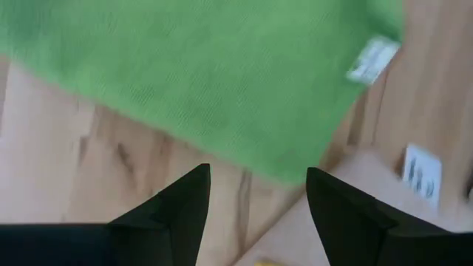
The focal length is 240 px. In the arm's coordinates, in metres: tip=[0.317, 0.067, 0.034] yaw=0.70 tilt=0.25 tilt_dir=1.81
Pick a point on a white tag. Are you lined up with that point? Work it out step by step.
White tag: at (423, 163)
Where the gripper would land: (245, 153)
Gap right in the picture ≈ 0.131 m
Gap up in the picture ≈ -0.011 m
Picture right, in the arm's axes = (cos(yaw), sin(yaw)) = (cos(0.70), sin(0.70)) = (0.765, 0.644)
Picture up, in the arm's axes = (-sin(yaw), cos(yaw)) = (-0.644, 0.765)
Move = gap right * picture right + gap up * picture up = 0.131 * (0.765, 0.644) + (-0.011) * (-0.644, 0.765) = (0.107, 0.076) m
Target = tip + move = (0.317, 0.067) + (0.107, 0.076) = (0.424, 0.143) m
Distance to move = sqrt(0.107^2 + 0.076^2) = 0.131 m
Lined up (within 0.02 m)? 0.131 >= 0.02, so no
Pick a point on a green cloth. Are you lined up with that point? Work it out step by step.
Green cloth: at (220, 69)
Where the gripper would land: (245, 153)
Gap right in the picture ≈ -0.016 m
Gap up in the picture ≈ 0.051 m
Picture right, in the arm's axes = (cos(yaw), sin(yaw)) = (cos(0.70), sin(0.70)) = (0.765, 0.644)
Picture up, in the arm's axes = (-sin(yaw), cos(yaw)) = (-0.644, 0.765)
Move = gap right * picture right + gap up * picture up = -0.016 * (0.765, 0.644) + 0.051 * (-0.644, 0.765) = (-0.045, 0.029) m
Target = tip + move = (0.317, 0.067) + (-0.045, 0.029) = (0.272, 0.096) m
Distance to move = sqrt((-0.045)^2 + 0.029^2) = 0.054 m
Lined up (within 0.02 m)? 0.054 >= 0.02, so no
